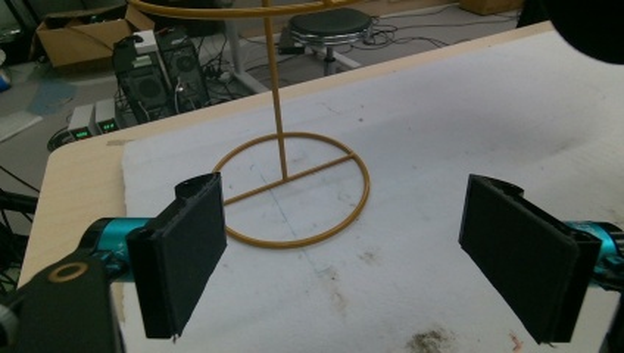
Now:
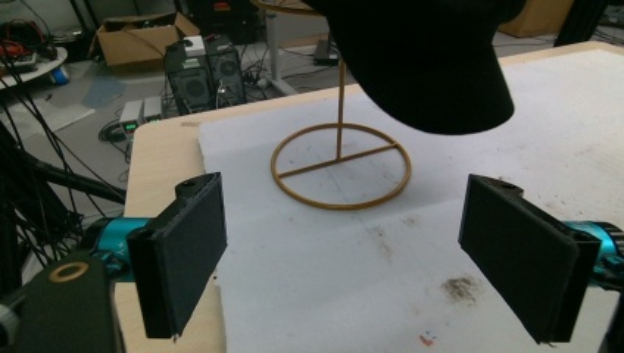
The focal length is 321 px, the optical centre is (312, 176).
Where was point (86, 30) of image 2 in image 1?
[25, 28]
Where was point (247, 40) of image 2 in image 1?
[207, 31]
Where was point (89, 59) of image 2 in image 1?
[31, 60]
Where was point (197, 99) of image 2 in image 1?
[154, 99]
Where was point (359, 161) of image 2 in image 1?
[311, 179]
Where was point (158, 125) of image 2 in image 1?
[77, 147]
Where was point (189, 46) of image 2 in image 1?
[139, 42]
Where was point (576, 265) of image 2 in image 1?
on the gripper
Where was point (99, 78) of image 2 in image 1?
[45, 81]
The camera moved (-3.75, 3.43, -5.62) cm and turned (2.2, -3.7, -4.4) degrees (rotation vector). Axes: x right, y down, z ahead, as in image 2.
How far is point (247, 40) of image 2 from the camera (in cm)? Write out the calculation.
Same point in image 1: (207, 31)
Lens distortion: small
With the camera's turn undone = (207, 31) rotated by (-2.2, 3.7, 4.4) degrees = (242, 41)
Parallax in x = 242 - 247 = -5 px, too small to triangulate
Depth ≈ 269.7 cm
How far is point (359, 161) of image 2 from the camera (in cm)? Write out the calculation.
Same point in image 1: (311, 179)
Lens distortion: small
With the camera's turn undone = (311, 179) rotated by (-2.2, 3.7, 4.4) degrees = (331, 192)
Parallax in y = 192 - 161 = 31 px
Pixels from centre = 192 - 176 = 16 px
Depth = (focal length * move down - pixels from centre * move ahead) / parallax = (321 * 3.43 - 16 * (-5.62)) / 31 = (1101.03 - (-89.92)) / 31 = 1190.95 / 31 = 38.4 cm
